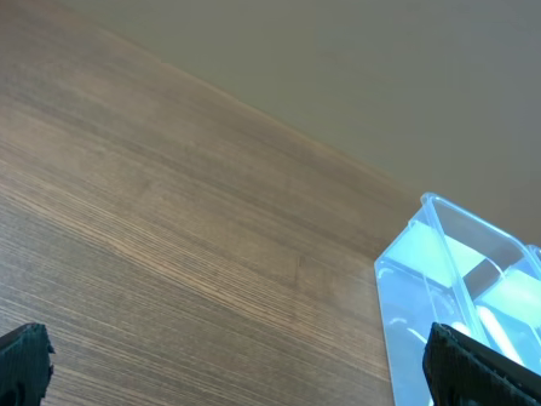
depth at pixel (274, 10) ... 21 inches
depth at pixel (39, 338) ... 3 inches
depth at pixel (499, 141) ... 24 inches
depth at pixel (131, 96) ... 18 inches
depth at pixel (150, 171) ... 15 inches
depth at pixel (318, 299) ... 14 inches
